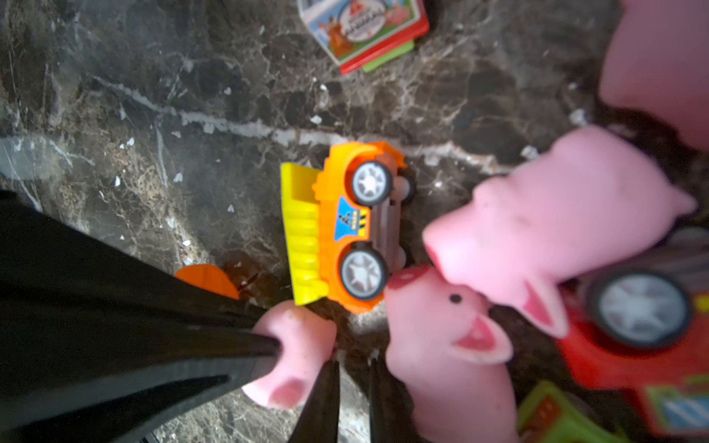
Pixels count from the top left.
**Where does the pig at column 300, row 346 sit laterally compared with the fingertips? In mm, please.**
Left 18 mm.

